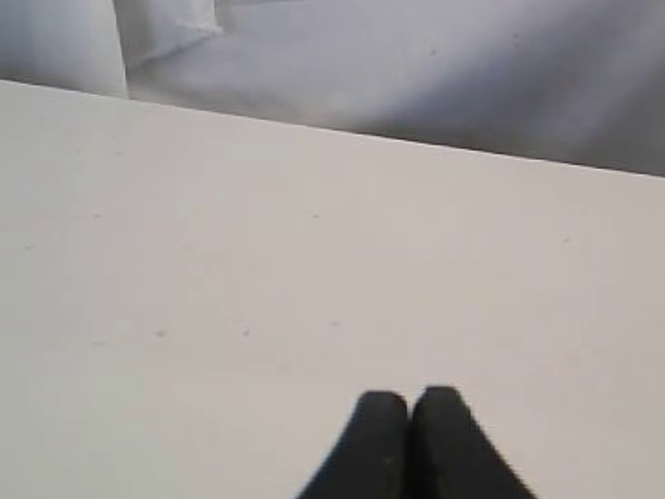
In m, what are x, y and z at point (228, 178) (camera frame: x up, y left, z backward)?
(0.049, 0.071, -0.621)

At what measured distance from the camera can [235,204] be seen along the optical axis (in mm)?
590

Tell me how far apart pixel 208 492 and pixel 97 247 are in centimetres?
20.9

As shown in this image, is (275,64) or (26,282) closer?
(26,282)

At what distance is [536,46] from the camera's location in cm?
80.9

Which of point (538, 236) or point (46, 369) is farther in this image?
point (538, 236)

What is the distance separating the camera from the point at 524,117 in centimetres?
84.2

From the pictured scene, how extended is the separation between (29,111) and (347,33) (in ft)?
0.971

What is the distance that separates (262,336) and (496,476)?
1.234 ft

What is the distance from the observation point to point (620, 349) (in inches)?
18.53

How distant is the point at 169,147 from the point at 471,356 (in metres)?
0.303

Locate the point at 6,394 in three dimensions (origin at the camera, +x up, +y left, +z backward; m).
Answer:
(-0.065, 0.145, -0.417)

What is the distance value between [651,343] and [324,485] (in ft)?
1.398

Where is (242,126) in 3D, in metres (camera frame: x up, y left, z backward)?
(0.096, 0.069, -0.704)

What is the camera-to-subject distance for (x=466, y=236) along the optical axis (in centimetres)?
57.0

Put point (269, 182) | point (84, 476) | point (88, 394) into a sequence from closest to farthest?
point (84, 476) → point (88, 394) → point (269, 182)

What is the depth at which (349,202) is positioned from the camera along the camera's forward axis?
0.603 metres

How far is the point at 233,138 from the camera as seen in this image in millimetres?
682

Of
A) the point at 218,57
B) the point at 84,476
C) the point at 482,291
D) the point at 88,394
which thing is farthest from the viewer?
the point at 218,57

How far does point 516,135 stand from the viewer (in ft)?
2.793

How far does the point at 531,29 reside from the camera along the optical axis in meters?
0.803

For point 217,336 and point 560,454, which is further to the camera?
point 217,336

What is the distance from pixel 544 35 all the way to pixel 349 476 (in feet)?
2.522
